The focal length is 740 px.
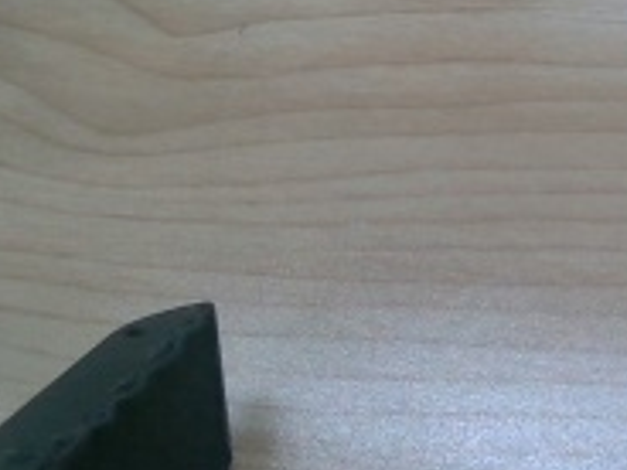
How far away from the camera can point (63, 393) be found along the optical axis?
0.076m

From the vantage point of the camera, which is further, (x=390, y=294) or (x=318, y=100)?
(x=318, y=100)

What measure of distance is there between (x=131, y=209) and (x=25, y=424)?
6.4 centimetres

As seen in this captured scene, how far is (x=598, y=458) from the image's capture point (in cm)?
9.5

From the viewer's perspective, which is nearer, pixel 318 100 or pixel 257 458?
pixel 257 458

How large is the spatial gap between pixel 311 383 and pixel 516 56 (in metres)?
0.072

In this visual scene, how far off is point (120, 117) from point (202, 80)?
16 millimetres

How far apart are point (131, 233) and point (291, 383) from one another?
0.039 meters

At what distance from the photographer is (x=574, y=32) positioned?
0.137 meters

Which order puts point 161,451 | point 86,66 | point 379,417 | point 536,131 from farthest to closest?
point 86,66, point 536,131, point 379,417, point 161,451

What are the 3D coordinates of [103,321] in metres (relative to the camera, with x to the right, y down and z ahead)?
(-0.031, 0.014, 0.121)

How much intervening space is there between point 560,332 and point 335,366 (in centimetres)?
3.4

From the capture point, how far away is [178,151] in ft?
0.449

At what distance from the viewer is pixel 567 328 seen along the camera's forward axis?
106 mm

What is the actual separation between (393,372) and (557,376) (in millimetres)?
24

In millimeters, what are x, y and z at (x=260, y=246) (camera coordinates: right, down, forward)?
(-8, 2, 123)

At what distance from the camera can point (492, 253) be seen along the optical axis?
115 mm

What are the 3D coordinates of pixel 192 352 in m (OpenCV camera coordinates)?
(-0.013, 0.013, 0.086)

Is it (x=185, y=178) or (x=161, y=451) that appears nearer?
(x=161, y=451)

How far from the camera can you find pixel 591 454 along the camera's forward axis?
9.5cm

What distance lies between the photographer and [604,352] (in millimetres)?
103

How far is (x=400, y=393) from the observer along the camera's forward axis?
0.346ft

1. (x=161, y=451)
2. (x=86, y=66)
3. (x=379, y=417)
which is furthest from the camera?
(x=86, y=66)
